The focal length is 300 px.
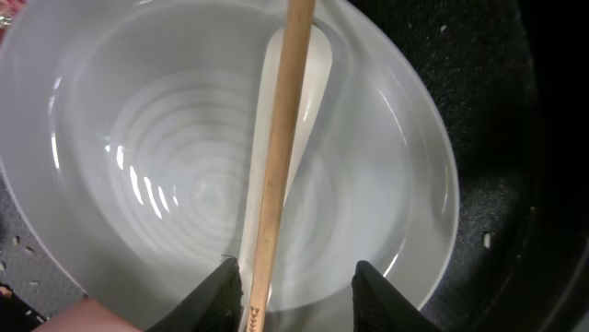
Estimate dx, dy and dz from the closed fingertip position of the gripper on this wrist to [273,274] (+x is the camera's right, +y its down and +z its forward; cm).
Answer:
(-0.9, 2.2, 6.0)

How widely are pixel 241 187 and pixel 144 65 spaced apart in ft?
0.21

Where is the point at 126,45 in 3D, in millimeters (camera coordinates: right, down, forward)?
(-65, -47, 117)

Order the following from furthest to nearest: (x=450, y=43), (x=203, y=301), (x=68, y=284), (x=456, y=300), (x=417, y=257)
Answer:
(x=68, y=284)
(x=456, y=300)
(x=417, y=257)
(x=450, y=43)
(x=203, y=301)

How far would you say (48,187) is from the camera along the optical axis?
5.69 inches

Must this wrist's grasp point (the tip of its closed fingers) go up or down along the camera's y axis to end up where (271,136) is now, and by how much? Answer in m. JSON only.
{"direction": "up", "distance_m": 0.045}

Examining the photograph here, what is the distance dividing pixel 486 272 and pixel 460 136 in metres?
0.07

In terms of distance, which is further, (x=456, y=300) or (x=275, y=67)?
(x=456, y=300)

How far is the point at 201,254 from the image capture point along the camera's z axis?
159 mm

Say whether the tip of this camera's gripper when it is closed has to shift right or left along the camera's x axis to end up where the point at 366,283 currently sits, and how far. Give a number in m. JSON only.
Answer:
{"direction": "right", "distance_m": 0.019}

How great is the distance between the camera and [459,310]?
0.472 feet

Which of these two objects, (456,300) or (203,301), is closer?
(203,301)

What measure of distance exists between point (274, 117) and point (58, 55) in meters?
0.09

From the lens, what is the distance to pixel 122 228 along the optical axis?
0.16 m

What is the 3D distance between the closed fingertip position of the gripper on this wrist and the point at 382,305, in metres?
0.04

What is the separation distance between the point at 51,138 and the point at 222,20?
0.10 metres

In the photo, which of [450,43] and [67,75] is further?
[67,75]

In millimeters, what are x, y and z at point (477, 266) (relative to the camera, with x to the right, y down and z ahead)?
(82, 45, 132)

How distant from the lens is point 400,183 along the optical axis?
0.12 m

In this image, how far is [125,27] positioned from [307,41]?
0.242 ft

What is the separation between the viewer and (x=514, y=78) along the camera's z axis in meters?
0.10

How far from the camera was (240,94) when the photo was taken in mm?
118

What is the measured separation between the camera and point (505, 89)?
10.0cm

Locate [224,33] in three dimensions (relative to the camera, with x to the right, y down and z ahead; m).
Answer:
(-0.025, -0.048, 0.108)

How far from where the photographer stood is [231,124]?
0.12 m

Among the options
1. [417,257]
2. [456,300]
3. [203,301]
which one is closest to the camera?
[203,301]

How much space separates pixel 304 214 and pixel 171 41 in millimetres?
90
